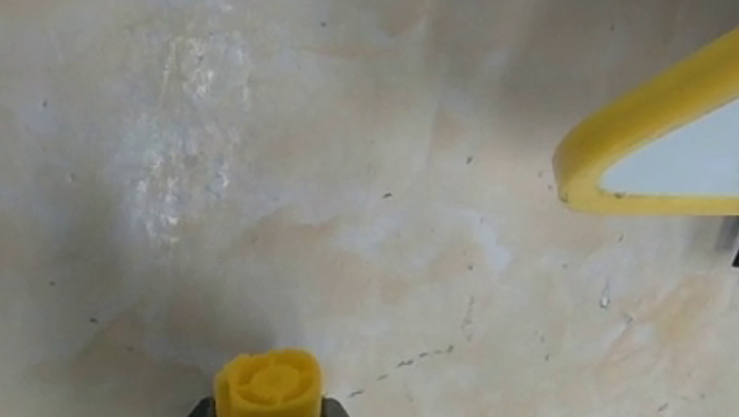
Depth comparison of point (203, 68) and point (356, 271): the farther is point (356, 271).
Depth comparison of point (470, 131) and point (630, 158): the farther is point (470, 131).
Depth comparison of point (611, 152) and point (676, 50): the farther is point (676, 50).
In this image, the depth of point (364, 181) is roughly 15.0 centimeters.
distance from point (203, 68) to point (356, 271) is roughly 4.9 centimeters
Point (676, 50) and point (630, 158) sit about 7.4 centimeters from each other.
